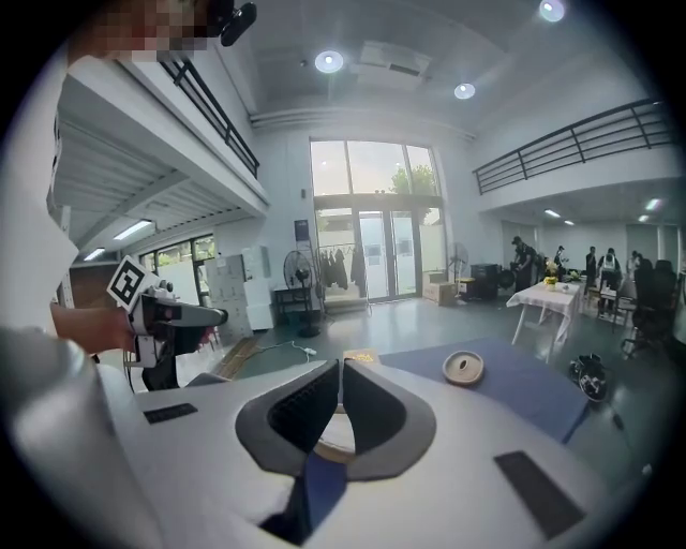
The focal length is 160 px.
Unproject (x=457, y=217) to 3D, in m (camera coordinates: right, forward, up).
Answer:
(3.249, 3.885, 1.732)

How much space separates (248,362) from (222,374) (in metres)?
0.419

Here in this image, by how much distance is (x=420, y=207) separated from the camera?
4.037m

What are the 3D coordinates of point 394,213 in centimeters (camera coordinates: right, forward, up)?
(136.8, 397.3, 168.2)

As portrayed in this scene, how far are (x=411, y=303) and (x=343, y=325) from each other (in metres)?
1.925

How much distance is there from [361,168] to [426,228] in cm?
237.9

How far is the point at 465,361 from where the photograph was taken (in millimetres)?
587

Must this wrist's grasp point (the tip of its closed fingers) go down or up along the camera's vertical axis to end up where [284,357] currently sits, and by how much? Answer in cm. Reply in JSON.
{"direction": "down", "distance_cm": 105.7}

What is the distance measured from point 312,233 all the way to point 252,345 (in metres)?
2.562

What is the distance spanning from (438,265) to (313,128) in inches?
199.65

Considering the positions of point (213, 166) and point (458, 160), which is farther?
point (458, 160)

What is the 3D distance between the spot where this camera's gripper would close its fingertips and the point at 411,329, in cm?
290.6

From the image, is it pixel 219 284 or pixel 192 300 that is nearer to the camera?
pixel 219 284

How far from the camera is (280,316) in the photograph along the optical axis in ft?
11.142

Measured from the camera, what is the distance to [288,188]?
10.807ft

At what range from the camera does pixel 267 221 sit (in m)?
3.305

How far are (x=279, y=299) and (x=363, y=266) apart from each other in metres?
2.105

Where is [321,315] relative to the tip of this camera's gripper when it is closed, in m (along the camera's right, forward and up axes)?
(-0.470, 3.367, -0.776)

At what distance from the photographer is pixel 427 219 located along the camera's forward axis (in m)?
4.099

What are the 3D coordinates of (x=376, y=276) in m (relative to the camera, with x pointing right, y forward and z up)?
(0.874, 4.110, 0.047)

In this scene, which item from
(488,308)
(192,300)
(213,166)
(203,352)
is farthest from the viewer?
(192,300)

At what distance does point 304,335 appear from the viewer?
2697mm

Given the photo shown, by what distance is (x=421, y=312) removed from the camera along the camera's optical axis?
10.786 feet

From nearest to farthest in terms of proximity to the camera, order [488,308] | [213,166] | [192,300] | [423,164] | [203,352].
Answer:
[213,166] < [203,352] < [488,308] < [192,300] < [423,164]

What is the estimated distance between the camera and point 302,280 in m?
2.650

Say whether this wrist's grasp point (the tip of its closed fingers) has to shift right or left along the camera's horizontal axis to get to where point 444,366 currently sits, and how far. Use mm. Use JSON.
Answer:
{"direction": "right", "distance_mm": 456}

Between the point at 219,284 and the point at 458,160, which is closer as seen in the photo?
the point at 219,284
